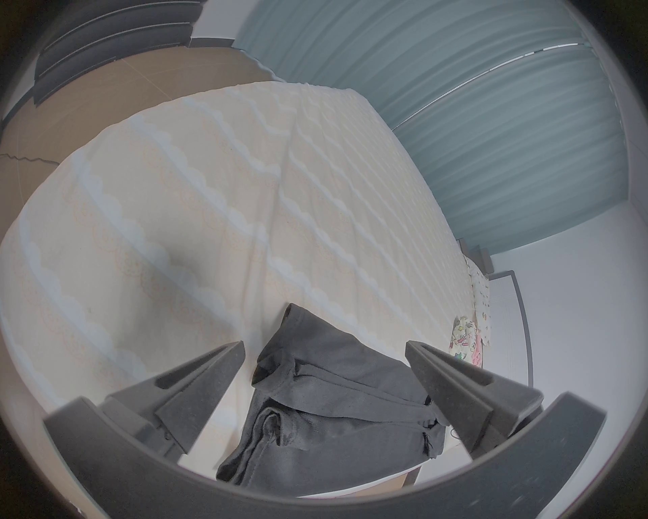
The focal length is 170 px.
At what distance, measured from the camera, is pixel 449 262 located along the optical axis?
0.784m

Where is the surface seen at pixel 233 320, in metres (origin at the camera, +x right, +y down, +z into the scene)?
(-0.075, 0.051, 0.133)

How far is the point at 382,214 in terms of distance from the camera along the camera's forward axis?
14.66 inches

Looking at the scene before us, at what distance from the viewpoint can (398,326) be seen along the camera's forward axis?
294mm

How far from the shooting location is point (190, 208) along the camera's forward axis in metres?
0.131

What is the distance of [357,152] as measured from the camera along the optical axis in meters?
0.407

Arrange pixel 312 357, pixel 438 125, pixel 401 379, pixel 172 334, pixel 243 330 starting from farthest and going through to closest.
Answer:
pixel 438 125
pixel 401 379
pixel 312 357
pixel 243 330
pixel 172 334

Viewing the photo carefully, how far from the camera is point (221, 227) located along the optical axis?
0.149 m

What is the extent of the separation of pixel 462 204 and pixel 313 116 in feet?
5.438

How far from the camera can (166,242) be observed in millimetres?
112

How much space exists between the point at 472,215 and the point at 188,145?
6.614 ft

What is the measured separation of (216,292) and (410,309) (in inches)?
13.84

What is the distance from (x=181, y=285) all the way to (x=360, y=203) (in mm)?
309

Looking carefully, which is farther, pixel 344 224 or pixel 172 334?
pixel 344 224

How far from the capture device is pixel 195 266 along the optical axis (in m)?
0.125

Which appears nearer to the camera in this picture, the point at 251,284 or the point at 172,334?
the point at 172,334

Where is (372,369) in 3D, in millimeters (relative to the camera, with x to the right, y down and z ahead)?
(64, 146, 205)

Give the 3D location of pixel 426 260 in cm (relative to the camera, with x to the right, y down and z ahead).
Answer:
(31.9, 0.3, 49.7)

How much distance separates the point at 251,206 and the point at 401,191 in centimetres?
51.4

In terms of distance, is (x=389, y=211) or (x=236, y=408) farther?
(x=389, y=211)

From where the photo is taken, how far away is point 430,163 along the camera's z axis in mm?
1185

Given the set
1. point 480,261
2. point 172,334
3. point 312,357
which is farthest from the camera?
point 480,261

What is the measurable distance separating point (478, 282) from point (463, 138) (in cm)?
117.0
